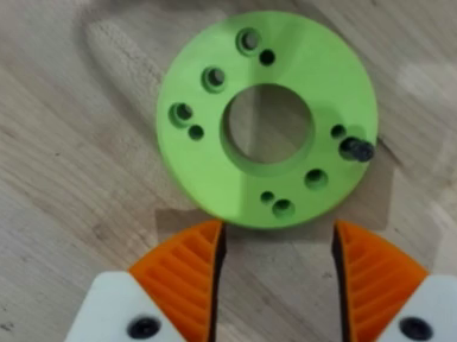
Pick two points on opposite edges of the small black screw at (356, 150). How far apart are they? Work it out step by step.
Actual size: about 1.4 cm
Opposite edges: (341, 145), (373, 156)
Apparent size = sqrt((373 - 341)^2 + (156 - 145)^2) = 34 px
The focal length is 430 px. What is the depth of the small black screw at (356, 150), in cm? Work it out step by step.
Depth = focal length * actual size / apparent size = 430 * 1.4 / 34 = 17.7 cm
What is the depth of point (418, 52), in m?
0.177
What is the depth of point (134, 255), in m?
0.218
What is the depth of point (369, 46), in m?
0.176
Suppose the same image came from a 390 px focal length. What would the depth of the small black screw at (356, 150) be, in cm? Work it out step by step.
Depth = focal length * actual size / apparent size = 390 * 1.4 / 34 = 16.1 cm
